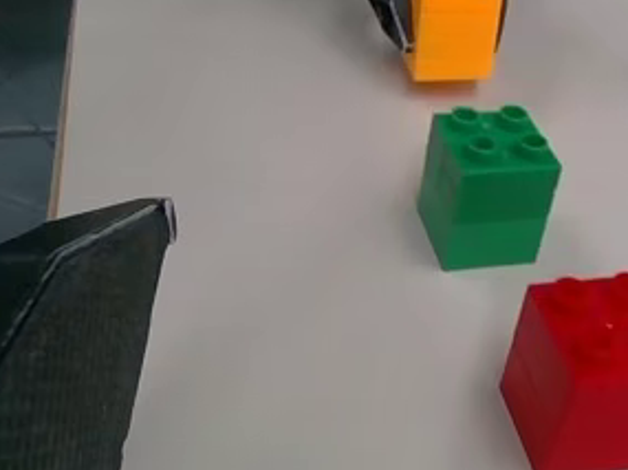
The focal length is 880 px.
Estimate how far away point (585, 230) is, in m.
0.274
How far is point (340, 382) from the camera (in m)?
0.211
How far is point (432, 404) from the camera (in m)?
0.210
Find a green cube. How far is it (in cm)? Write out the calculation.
Position in the image: (490, 166)
Endpoints: (486, 114), (493, 266)
Span in pixels = sqrt((493 - 486)^2 + (266 - 114)^2) = 152 px
True span: about 4.4 cm
Depth = focal length * true span / span in pixels = 880 * 4.4 / 152 = 25.5 cm
